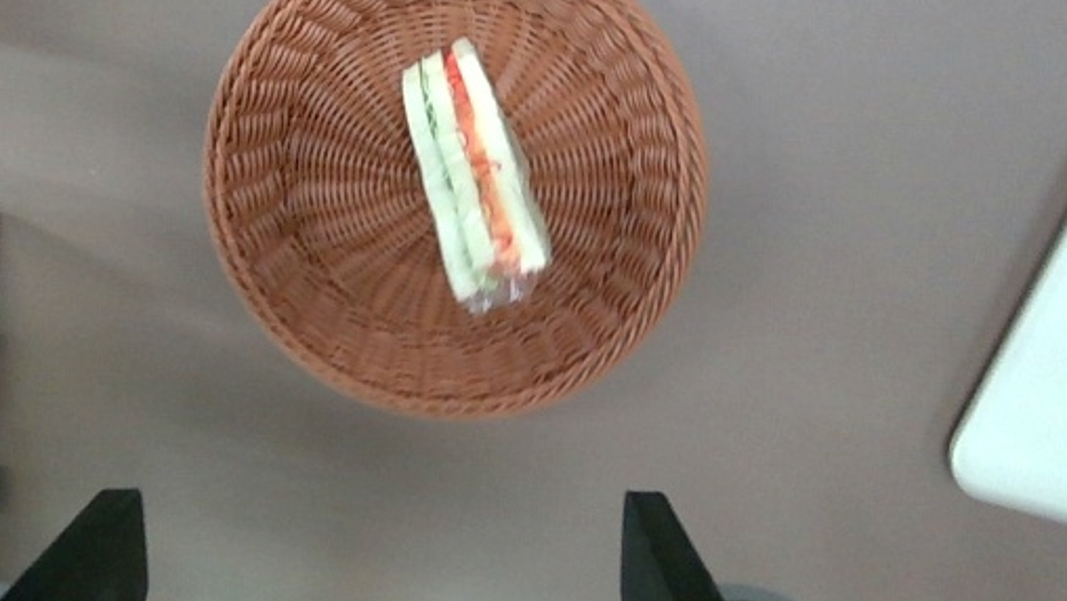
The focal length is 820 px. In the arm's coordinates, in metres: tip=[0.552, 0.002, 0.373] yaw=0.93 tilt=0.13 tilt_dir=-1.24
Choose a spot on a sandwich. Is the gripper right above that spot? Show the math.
Sandwich: pixel (469, 173)
Where the gripper would land: (463, 199)
Error right in the image ~ 0.003 m
Error up in the image ~ 0.012 m
Image right, in the arm's axes = (cos(yaw), sin(yaw)) = (cos(0.93), sin(0.93)) = (0.598, 0.802)
Image up, in the arm's axes = (-sin(yaw), cos(yaw)) = (-0.802, 0.598)
Move = error right * image right + error up * image up = 0.003 * (0.598, 0.802) + 0.012 * (-0.802, 0.598) = (-0.008, 0.010) m
Target = tip + move = (0.552, 0.002) + (-0.008, 0.010) = (0.544, 0.012) m
Distance to move = sqrt((-0.008)**2 + 0.010**2) = 0.013 m
Lined up (within 0.02 m)? 0.013 < 0.02, so yes
